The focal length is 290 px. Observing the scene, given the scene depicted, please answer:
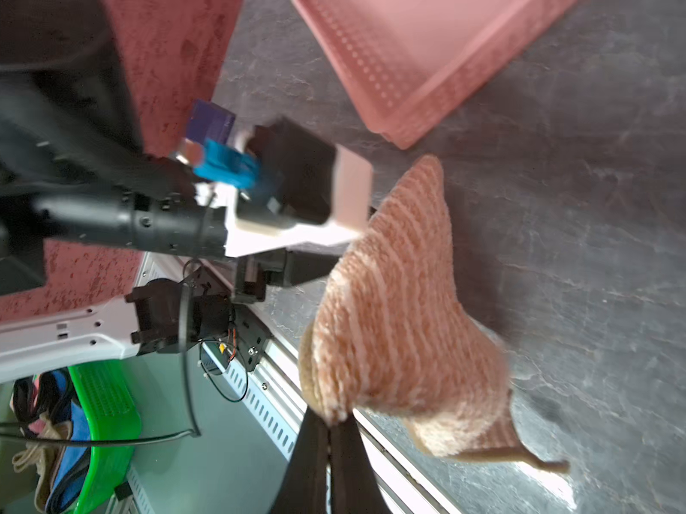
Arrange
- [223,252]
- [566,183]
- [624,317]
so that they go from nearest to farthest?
[223,252] < [624,317] < [566,183]

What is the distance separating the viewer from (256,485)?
41.8 centimetres

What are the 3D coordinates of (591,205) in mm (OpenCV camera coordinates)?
(212, -41, 261)

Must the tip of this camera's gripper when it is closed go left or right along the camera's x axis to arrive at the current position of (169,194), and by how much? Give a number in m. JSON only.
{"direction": "left", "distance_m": 0.099}

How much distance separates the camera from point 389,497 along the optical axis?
327 millimetres

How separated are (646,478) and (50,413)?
0.880m

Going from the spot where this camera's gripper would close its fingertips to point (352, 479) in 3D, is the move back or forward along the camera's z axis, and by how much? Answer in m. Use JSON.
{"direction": "back", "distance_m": 0.032}

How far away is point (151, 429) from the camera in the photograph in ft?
1.840

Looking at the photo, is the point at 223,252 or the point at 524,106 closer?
the point at 223,252

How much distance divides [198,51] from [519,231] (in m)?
0.628

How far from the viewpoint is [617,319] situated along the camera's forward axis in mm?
249

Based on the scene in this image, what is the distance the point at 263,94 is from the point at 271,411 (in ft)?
1.527

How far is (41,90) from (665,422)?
0.417 m

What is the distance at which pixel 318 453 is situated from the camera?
70mm

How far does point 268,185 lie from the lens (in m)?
0.115

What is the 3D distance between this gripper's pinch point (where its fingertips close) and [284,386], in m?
0.344

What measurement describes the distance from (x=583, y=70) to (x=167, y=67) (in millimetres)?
624

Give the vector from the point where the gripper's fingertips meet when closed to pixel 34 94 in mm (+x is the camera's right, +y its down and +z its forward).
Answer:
(-113, -108, 7)

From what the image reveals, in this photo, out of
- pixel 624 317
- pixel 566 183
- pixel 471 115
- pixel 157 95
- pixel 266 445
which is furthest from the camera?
pixel 157 95

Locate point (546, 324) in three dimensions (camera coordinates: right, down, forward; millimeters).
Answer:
(180, 56, 270)

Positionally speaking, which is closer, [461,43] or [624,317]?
[624,317]

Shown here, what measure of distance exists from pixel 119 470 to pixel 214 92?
0.745 metres

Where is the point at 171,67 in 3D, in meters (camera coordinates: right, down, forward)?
(-0.326, -0.335, 0.523)

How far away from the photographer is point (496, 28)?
23.9 cm

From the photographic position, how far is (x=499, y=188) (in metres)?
0.295

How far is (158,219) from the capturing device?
169mm

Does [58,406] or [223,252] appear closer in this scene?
[223,252]
